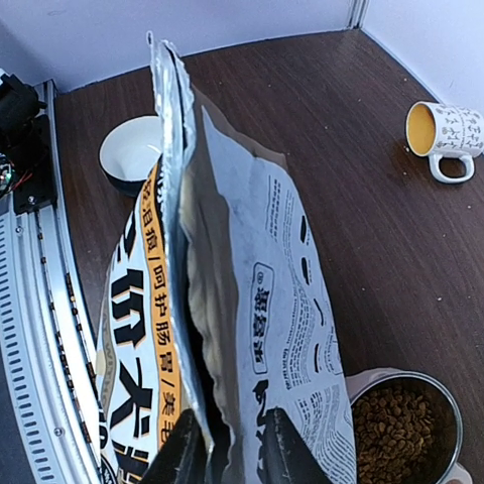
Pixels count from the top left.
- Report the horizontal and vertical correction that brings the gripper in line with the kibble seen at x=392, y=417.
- Right by 15.3 centimeters, then down by 17.5 centimeters
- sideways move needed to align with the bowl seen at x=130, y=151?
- Left by 14.2 centimeters
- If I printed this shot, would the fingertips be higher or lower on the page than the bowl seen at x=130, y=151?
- Lower
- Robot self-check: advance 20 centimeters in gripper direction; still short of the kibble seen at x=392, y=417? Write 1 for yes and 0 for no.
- 0
